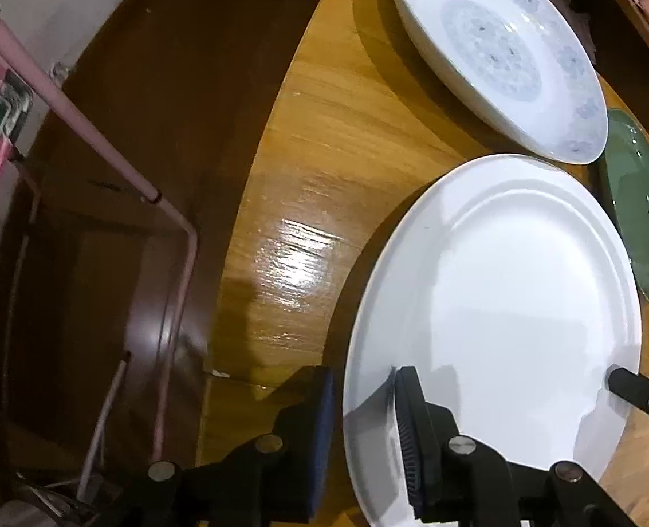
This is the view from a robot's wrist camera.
Prompt: closer to camera: point (554, 339) or point (396, 330)?
(A) point (396, 330) (B) point (554, 339)
Response: A

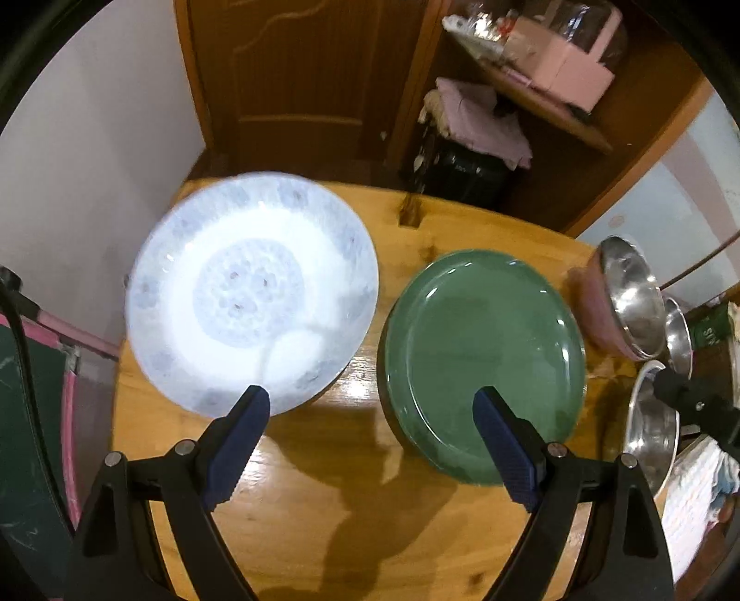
Prompt: closer to camera: point (426, 102) or point (465, 475)?
(A) point (465, 475) (B) point (426, 102)
Response: A

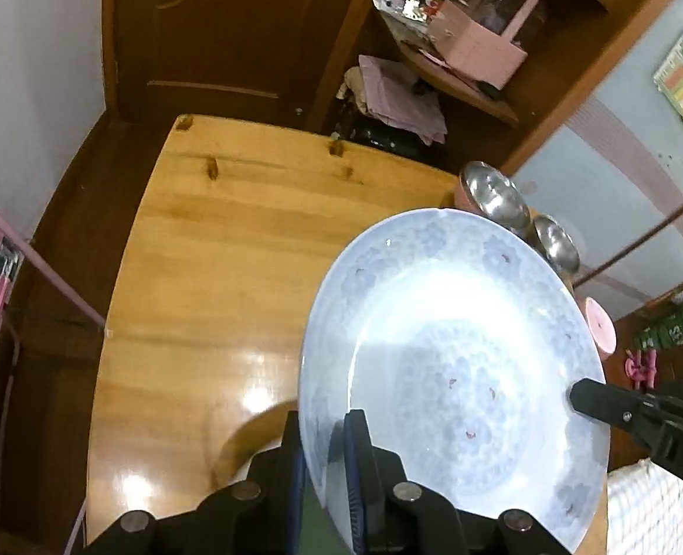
Prompt: closer to camera: point (297, 334) or point (347, 113)?
(A) point (347, 113) (B) point (297, 334)
Response: B

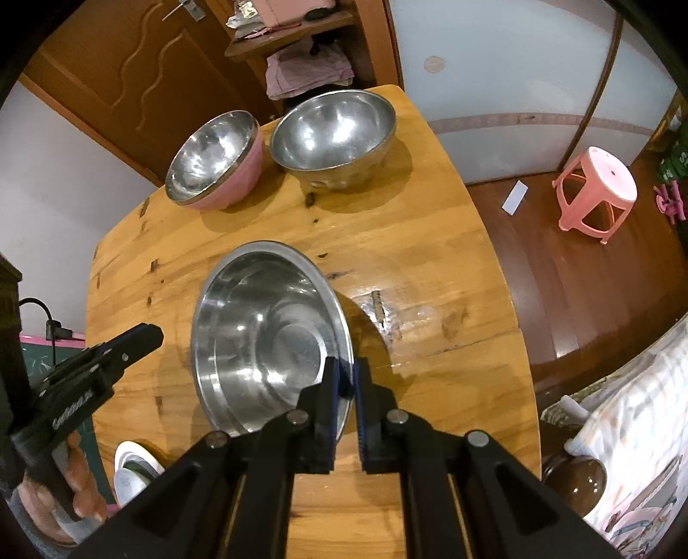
Prompt: closer to camera: point (473, 147) or point (270, 213)?
(A) point (473, 147) (B) point (270, 213)
Response: B

